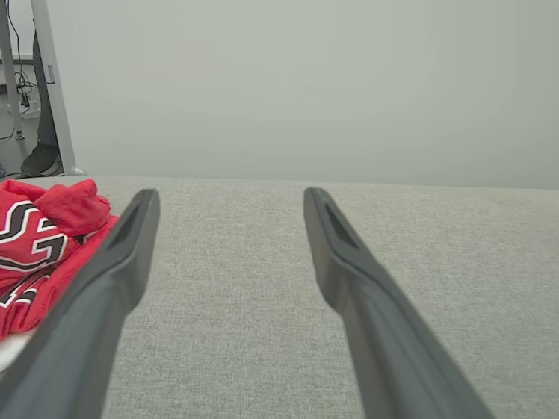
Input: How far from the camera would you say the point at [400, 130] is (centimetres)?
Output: 70.7 centimetres
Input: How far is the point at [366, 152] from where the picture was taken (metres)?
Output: 0.727 metres
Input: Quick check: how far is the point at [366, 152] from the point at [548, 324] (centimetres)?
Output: 46.3 centimetres
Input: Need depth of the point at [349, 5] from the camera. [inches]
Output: 22.9 inches
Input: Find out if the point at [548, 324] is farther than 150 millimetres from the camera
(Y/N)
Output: Y
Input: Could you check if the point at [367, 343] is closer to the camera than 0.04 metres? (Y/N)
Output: N
